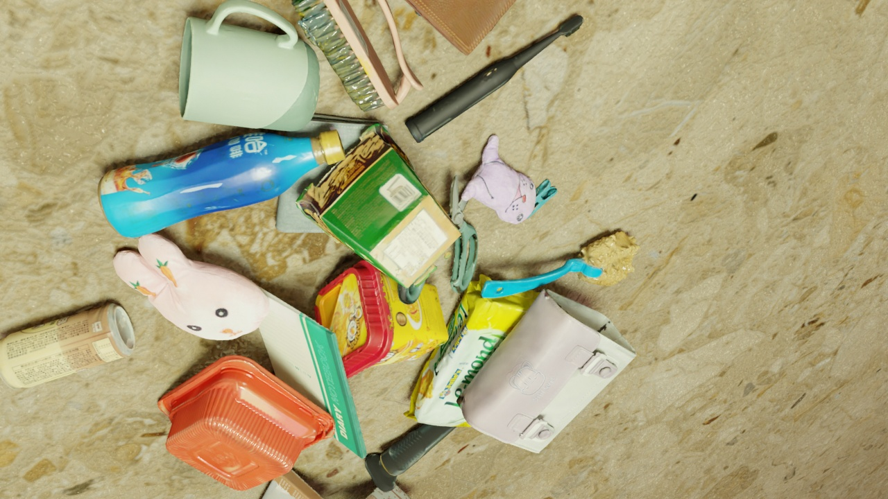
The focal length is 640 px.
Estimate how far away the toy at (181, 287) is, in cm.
66.6
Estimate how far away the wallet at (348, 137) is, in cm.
66.1
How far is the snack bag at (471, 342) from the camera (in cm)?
87.8
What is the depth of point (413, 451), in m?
0.934
